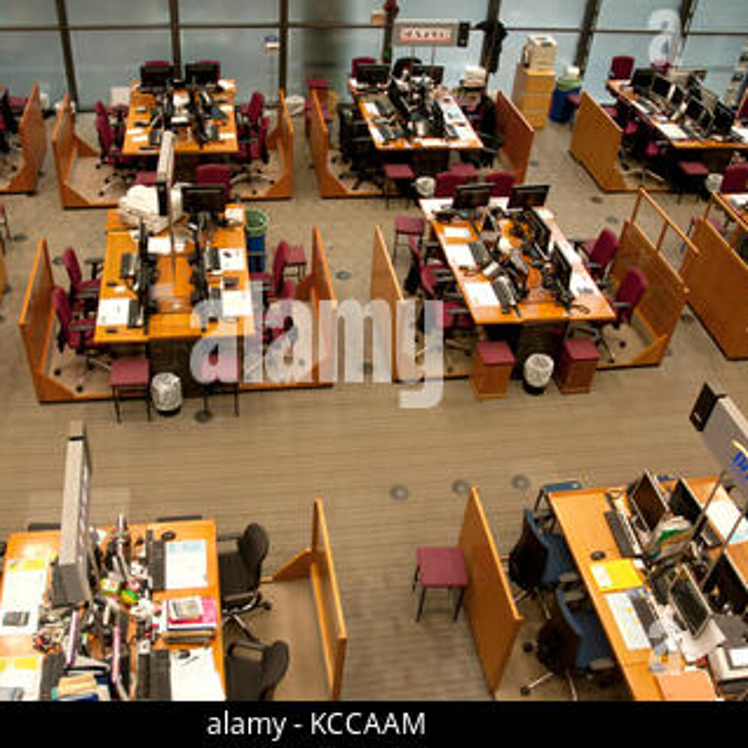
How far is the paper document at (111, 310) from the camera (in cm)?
823.4
